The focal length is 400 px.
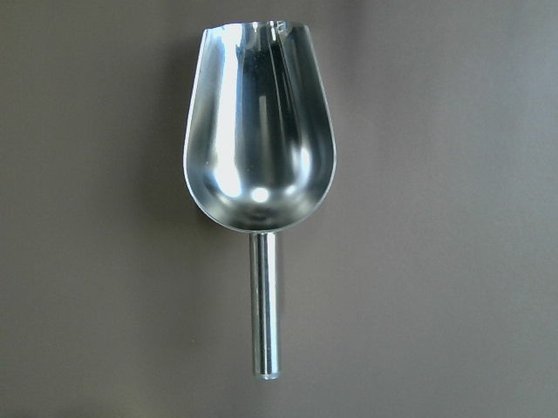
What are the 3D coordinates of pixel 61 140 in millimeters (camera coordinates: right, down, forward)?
(-158, -49, 292)

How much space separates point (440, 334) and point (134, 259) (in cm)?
23.4

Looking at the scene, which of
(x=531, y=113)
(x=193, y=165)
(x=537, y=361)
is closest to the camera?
(x=193, y=165)

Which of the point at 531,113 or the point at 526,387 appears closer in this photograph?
the point at 531,113

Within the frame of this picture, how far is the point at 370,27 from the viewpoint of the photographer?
0.273 meters

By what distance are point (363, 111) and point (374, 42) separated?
0.046 meters

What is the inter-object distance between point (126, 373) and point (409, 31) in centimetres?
32.4

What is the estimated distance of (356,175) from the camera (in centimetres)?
28.6

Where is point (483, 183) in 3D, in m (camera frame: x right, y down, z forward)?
(0.143, -0.017, 0.283)

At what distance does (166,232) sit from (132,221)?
0.026 m

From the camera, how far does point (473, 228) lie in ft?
0.942

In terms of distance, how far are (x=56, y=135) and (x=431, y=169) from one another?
26.9 cm

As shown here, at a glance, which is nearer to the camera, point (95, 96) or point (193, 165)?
point (193, 165)

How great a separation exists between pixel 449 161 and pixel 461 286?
92 mm

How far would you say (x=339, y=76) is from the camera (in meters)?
0.278

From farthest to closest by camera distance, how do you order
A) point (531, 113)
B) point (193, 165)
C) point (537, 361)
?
point (537, 361) > point (531, 113) > point (193, 165)

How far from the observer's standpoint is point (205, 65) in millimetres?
249

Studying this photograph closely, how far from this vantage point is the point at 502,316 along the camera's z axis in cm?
29.4

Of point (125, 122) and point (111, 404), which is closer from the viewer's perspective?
point (125, 122)

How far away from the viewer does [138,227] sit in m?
0.297

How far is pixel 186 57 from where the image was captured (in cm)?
28.0

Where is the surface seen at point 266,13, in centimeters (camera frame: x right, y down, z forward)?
(-0.9, -13.2, 27.4)

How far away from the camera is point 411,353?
0.986ft
